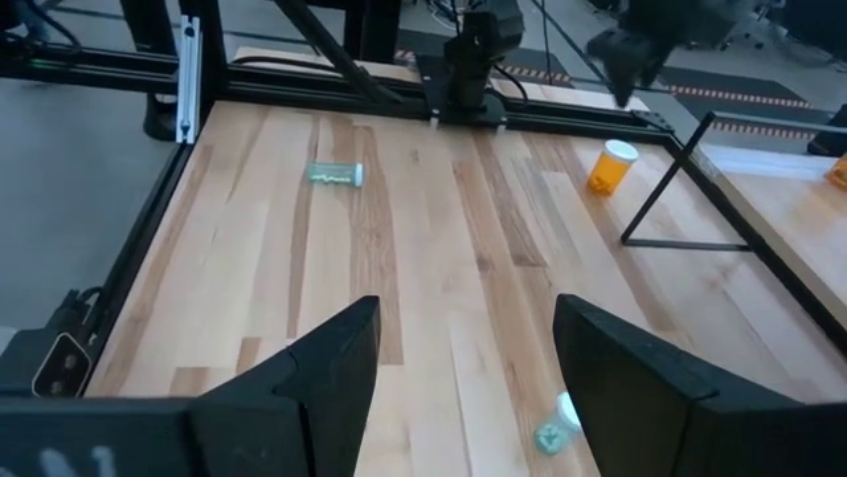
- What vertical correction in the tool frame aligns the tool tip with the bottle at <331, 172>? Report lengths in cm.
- down 5.1 cm
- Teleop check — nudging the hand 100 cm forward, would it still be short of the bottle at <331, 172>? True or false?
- false
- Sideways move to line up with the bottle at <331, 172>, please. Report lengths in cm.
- left 13.0 cm
